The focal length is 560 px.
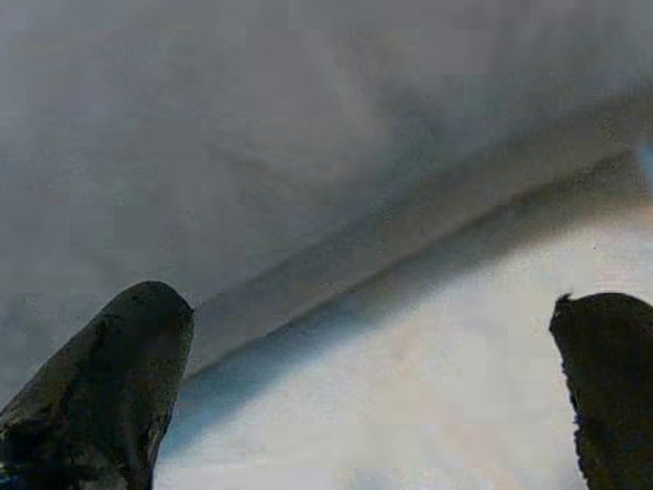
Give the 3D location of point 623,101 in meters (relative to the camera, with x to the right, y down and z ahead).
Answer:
(0.093, -0.045, 0.176)

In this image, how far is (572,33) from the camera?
16.1cm

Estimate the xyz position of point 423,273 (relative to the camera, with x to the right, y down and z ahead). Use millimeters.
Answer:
(43, 13, 251)

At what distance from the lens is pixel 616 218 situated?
0.825ft

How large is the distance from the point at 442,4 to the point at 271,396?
0.16 metres

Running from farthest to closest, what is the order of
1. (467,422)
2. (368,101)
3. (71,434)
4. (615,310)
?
(467,422)
(368,101)
(615,310)
(71,434)

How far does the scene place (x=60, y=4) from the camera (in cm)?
17.8

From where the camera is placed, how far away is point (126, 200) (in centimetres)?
16.1

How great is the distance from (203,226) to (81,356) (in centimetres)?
9.8

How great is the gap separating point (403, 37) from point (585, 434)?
0.11m

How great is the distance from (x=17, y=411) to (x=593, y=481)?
8.2cm

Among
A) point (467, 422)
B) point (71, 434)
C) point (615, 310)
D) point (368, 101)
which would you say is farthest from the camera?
point (467, 422)

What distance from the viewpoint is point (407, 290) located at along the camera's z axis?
0.810 ft

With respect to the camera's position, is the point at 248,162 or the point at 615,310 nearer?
the point at 615,310

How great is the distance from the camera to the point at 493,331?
227 mm

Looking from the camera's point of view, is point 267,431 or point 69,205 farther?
point 267,431

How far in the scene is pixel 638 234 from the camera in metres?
0.24

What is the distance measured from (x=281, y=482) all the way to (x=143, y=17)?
0.16 metres

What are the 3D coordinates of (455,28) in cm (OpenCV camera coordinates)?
(3.6, -6.0, 15.7)

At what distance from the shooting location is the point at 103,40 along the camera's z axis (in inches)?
6.51

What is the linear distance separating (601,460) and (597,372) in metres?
0.01

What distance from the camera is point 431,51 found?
157 millimetres

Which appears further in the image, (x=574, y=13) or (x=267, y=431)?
(x=267, y=431)
